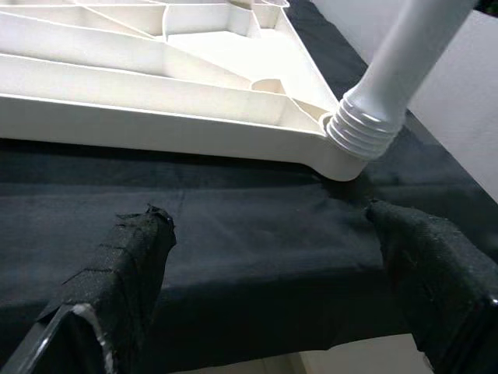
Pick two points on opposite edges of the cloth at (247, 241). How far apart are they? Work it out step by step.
Actual size: about 15.8 cm
Endpoints: (245, 159), (250, 359)
Apparent size = sqrt((250 - 245)^2 + (359 - 159)^2) = 200 px
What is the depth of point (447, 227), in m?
0.07
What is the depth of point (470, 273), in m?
0.06
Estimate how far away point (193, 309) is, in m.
0.20
